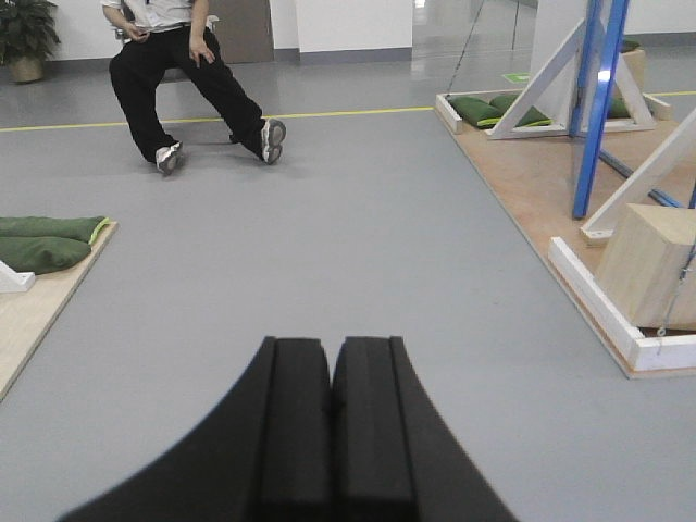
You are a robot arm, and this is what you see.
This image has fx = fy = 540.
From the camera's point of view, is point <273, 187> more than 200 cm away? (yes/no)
Yes.
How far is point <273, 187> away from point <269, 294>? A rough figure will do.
84 cm.
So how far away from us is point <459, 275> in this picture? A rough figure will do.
174 cm.
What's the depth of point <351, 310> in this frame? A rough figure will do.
161 cm.
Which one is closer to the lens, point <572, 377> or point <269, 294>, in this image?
Point <572, 377>.
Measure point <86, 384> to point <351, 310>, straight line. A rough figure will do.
73 cm.
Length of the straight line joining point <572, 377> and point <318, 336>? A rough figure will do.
64 cm.
